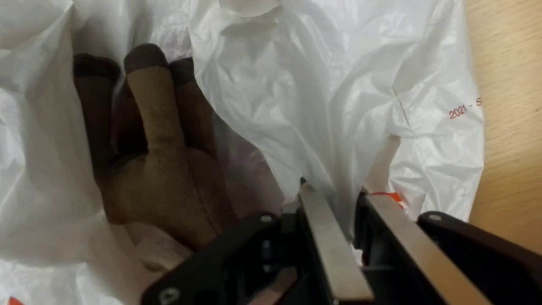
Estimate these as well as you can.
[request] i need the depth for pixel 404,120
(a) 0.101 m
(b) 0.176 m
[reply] b
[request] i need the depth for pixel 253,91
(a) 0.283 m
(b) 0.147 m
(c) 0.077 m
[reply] b
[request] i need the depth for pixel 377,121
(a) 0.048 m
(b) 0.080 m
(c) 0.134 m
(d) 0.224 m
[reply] c
